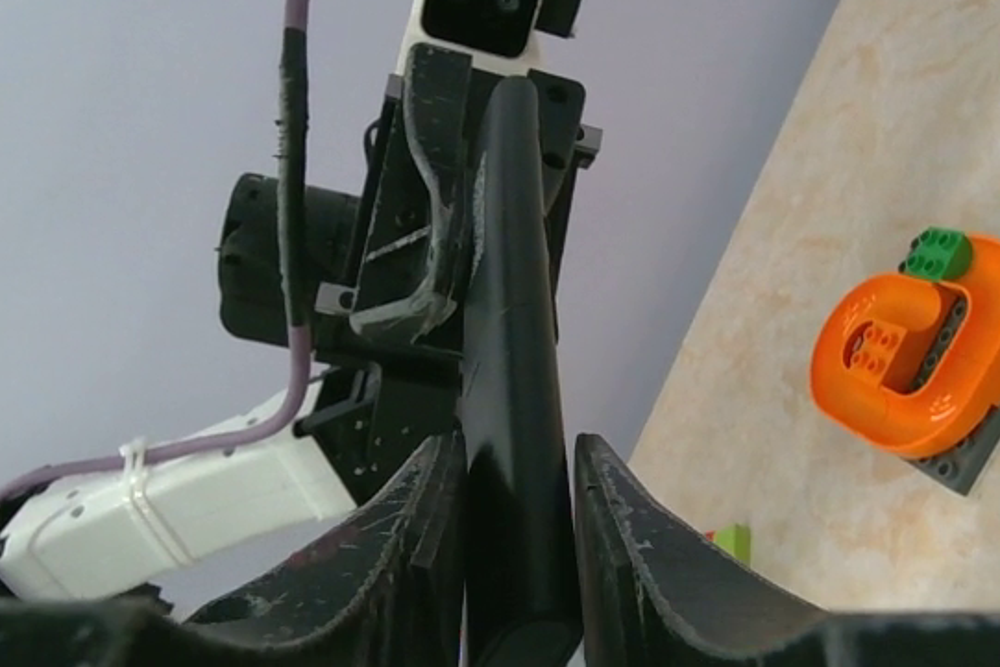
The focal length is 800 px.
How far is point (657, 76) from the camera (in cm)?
79.0
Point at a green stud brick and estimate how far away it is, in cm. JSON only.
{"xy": [939, 250], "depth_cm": 45.0}
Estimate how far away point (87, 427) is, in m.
0.717
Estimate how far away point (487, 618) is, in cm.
11.5
